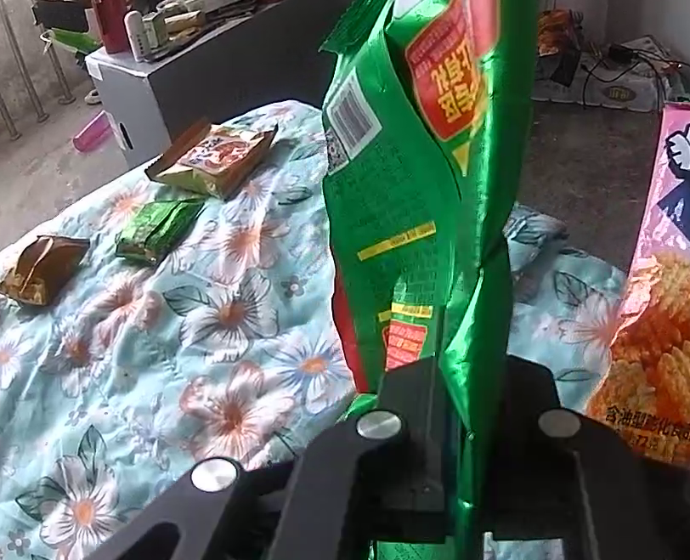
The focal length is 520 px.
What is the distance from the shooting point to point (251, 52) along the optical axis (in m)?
1.08

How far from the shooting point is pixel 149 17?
38.33 inches

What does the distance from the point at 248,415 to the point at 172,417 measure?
0.05 m

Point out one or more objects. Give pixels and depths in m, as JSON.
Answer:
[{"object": "green chip bag", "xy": [449, 69], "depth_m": 0.092}, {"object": "grey cabinet", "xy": [185, 69], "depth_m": 0.974}, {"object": "floral quilt", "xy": [134, 392], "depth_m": 0.318}]

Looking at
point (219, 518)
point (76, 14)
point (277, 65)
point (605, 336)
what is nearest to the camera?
point (219, 518)

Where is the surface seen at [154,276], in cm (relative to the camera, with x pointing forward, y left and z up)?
(37.6, 14.4, -0.1)

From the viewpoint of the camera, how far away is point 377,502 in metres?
0.07

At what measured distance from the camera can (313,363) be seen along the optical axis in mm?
309

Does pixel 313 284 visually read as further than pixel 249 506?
Yes

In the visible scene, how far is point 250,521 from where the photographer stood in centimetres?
7.2

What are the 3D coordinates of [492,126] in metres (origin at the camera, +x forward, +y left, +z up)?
(0.075, -0.022, 0.023)

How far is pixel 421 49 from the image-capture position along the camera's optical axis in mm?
98

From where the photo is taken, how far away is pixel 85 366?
1.110ft

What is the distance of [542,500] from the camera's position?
0.07 meters

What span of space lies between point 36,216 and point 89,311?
1328 millimetres

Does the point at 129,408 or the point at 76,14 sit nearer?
the point at 129,408

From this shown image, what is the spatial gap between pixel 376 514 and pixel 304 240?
30.7cm

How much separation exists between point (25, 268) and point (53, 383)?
0.12 m
